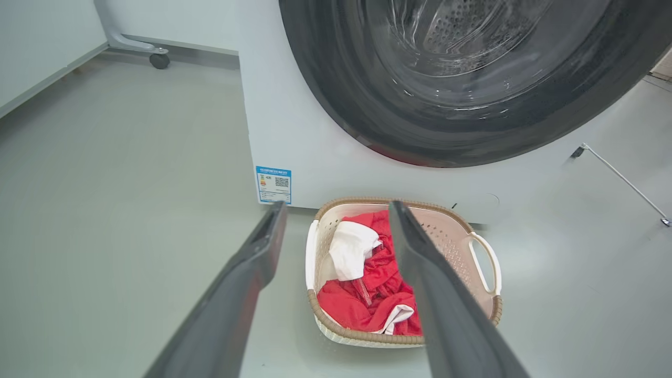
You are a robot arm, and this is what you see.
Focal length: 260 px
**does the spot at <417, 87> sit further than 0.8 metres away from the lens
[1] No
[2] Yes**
[1]

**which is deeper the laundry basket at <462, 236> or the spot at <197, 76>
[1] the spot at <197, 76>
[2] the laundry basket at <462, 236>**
[1]

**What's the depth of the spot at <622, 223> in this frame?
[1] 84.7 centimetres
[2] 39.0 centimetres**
[1]

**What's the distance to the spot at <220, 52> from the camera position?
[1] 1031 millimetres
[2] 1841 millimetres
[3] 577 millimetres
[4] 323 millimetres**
[1]

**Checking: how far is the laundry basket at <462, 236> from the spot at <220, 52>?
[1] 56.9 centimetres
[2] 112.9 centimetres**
[2]

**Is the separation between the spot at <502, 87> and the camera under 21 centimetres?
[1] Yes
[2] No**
[2]

